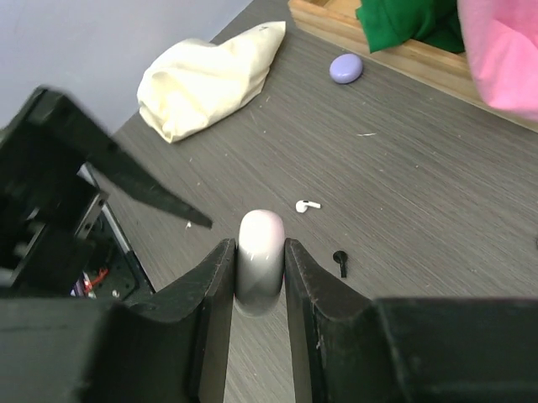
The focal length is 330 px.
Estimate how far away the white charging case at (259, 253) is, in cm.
14.2
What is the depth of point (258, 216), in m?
0.14
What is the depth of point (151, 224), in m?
0.54
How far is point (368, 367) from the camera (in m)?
0.04
